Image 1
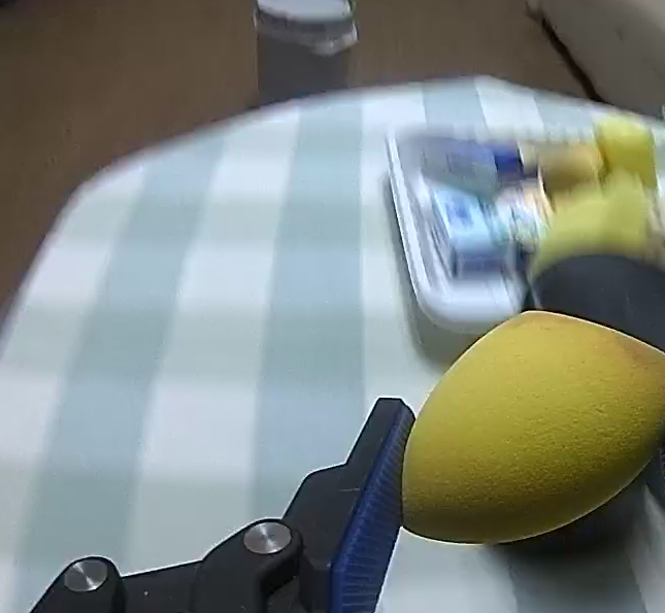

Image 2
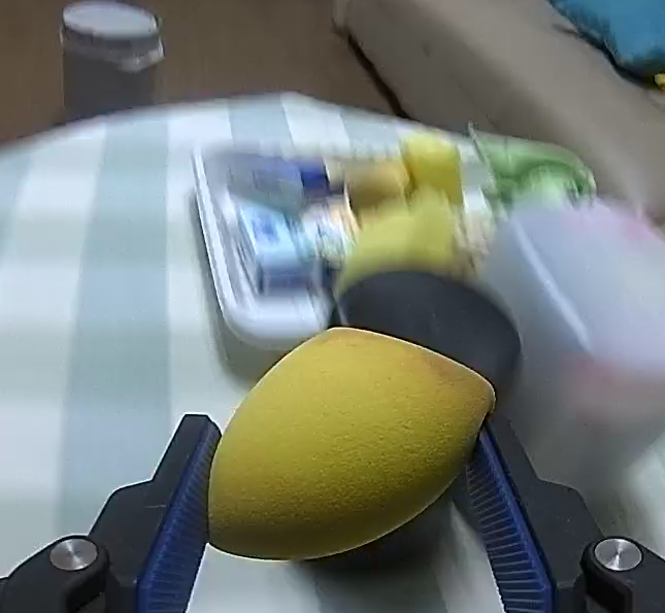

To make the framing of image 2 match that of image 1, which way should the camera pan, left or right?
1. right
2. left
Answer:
2.
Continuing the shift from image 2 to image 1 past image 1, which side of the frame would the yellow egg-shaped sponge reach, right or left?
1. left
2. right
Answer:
2.
